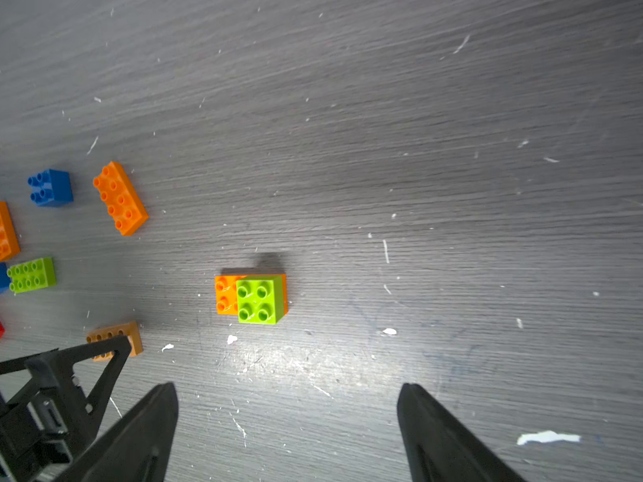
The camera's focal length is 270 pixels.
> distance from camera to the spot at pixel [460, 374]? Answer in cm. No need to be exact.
20 cm
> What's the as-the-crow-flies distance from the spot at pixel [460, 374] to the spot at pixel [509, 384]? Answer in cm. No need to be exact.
3 cm
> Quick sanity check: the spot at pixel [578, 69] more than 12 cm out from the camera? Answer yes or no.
Yes
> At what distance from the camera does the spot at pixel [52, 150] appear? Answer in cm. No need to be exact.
29 cm
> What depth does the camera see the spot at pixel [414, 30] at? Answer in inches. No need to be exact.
8 in
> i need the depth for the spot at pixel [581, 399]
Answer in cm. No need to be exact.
18 cm
